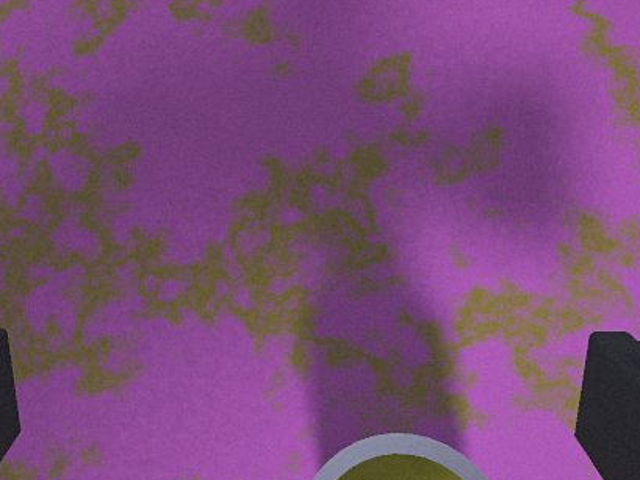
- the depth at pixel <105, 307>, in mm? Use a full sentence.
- Looking through the camera, pixel <105, 307> is about 258 millimeters away.
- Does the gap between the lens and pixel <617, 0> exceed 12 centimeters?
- Yes
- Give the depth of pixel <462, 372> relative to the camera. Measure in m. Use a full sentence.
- Seen from the camera, pixel <462, 372> lies at a depth of 0.235 meters.
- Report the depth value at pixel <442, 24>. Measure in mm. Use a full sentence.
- The camera sees pixel <442, 24> at a depth of 290 millimeters.
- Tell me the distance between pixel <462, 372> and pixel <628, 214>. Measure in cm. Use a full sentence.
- The real-world distance between pixel <462, 372> and pixel <628, 214> is approximately 8.2 centimeters.
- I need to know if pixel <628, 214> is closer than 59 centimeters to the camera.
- Yes
